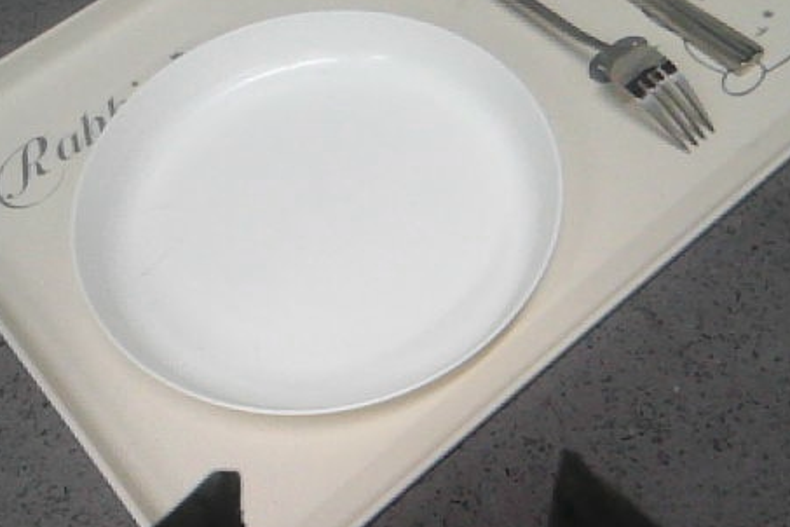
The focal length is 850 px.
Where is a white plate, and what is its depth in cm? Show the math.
Location: (320, 210)
Edges: (75, 212), (558, 212)
Apparent size = 558 − 75 = 483 px
Real size ≈ 18.3 cm
Depth = focal length × real size ÷ apparent size = 850 × 18.3 ÷ 483 = 32.2 cm
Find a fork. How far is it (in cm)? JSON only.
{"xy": [628, 65], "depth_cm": 34.9}
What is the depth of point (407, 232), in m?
0.330
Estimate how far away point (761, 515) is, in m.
0.272
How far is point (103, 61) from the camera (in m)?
0.390
